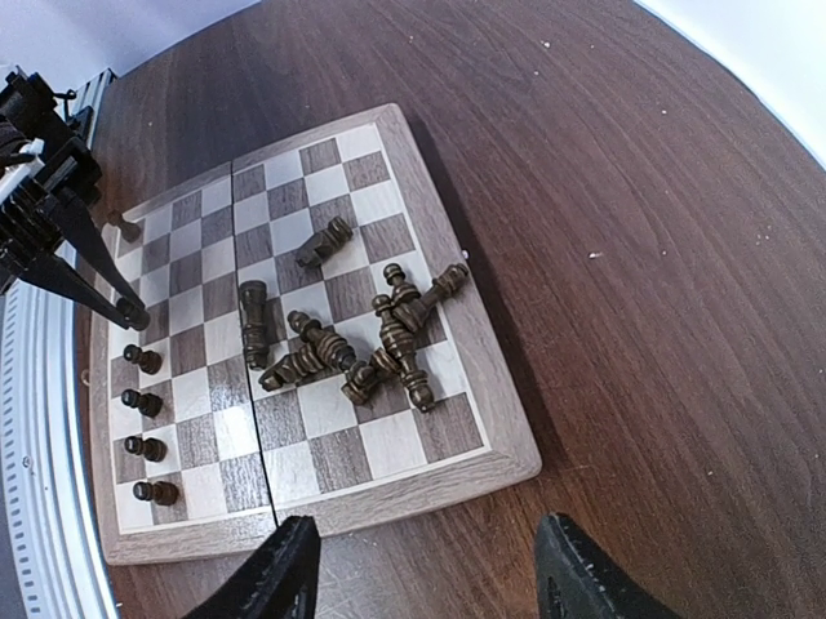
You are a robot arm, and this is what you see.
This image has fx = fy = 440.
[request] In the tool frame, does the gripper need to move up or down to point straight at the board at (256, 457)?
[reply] Down
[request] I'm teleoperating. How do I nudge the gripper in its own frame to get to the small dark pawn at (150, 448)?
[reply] Left by 0.166 m, down by 0.081 m, forward by 0.106 m
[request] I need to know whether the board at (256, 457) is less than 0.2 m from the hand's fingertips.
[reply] Yes
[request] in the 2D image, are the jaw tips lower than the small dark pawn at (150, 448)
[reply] Yes
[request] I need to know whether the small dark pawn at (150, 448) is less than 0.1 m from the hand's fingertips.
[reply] No
